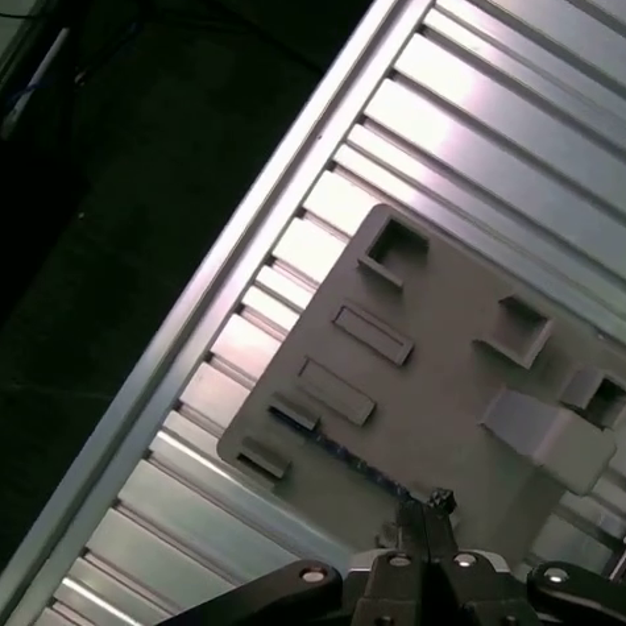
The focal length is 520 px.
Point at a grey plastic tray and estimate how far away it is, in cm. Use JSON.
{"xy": [423, 376], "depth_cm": 35.7}
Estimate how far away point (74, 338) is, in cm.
114.7
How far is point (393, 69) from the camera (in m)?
0.373
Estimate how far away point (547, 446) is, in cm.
22.0
